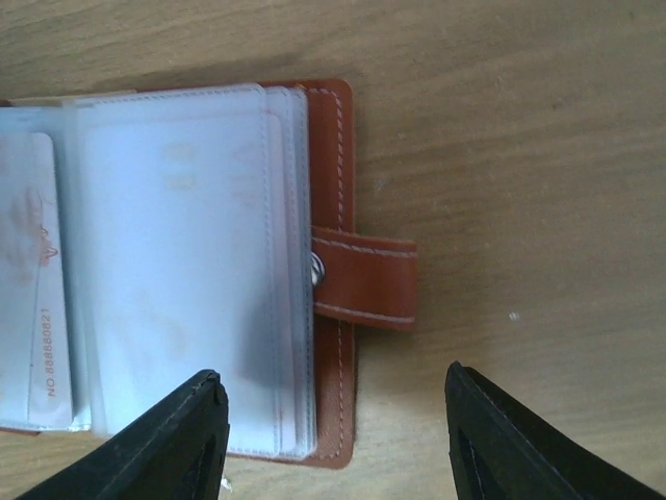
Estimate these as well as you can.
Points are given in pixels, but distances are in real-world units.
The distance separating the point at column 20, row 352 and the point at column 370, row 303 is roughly 106 millimetres.
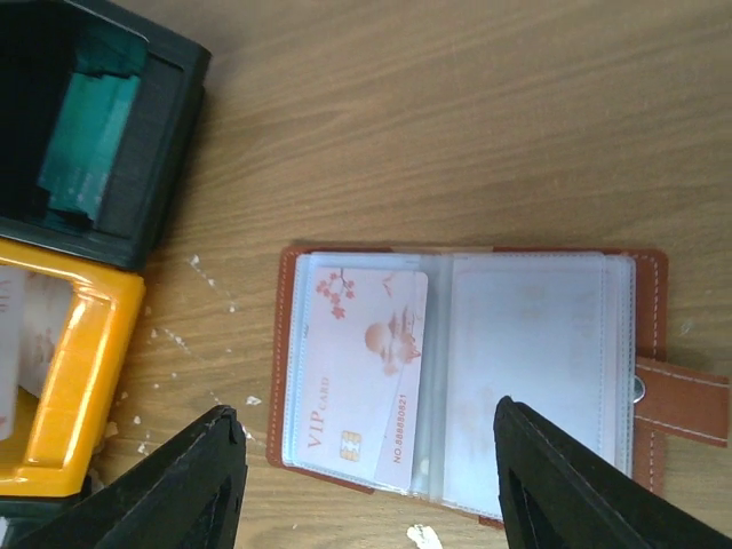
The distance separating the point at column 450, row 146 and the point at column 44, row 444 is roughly 243 millimetres.
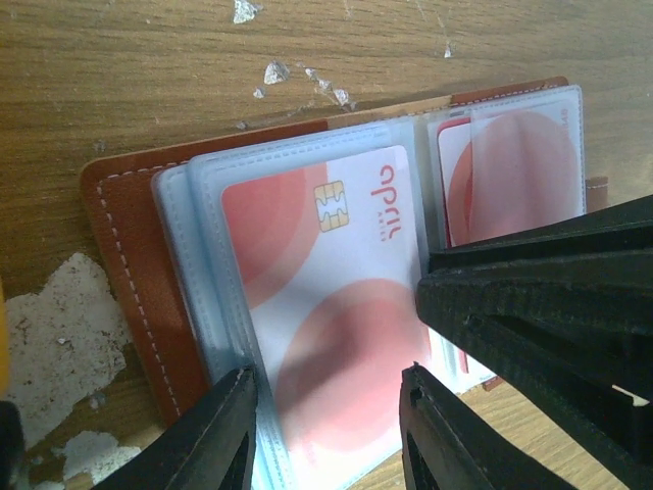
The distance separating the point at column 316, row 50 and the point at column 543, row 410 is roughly 110 millimetres.
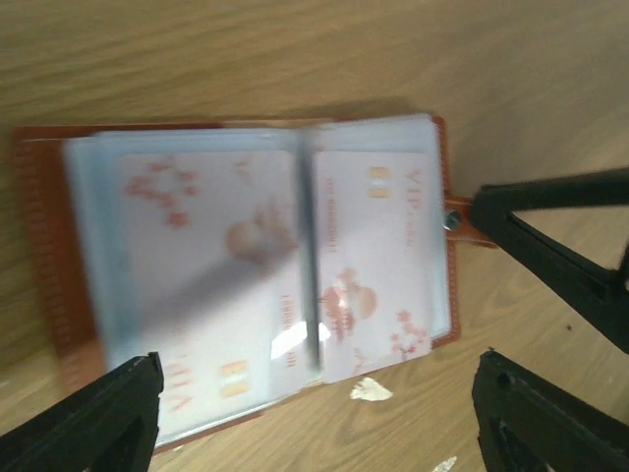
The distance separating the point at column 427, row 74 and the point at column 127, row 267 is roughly 145 millimetres.
